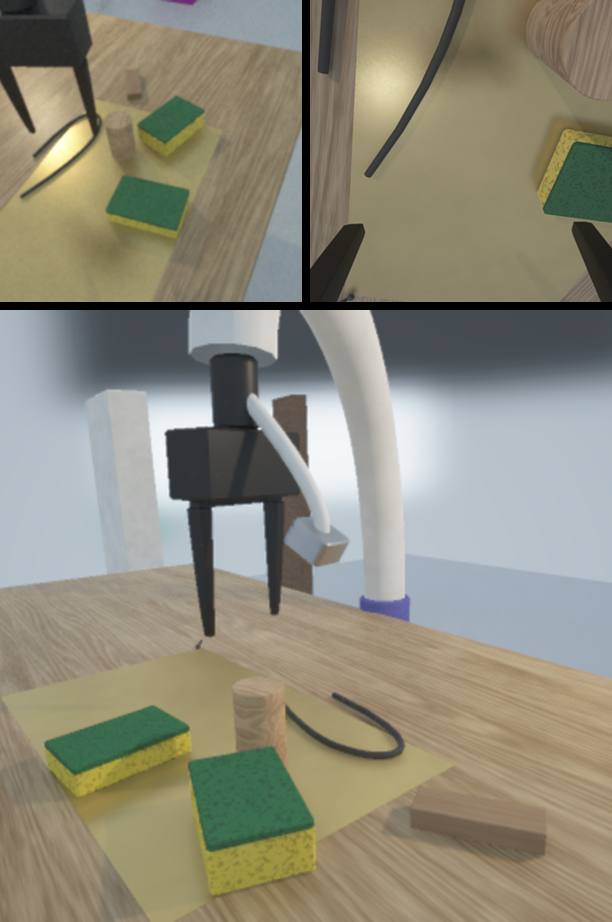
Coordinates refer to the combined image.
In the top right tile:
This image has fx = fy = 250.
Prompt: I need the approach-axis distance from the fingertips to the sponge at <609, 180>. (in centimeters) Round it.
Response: 8

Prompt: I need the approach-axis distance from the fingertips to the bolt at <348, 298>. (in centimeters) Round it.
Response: 10

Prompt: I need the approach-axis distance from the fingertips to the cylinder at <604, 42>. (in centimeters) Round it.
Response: 3

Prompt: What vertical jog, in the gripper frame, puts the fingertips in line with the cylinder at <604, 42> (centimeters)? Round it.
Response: 7 up

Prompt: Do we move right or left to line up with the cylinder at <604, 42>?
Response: right

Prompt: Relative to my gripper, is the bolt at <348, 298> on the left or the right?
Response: left

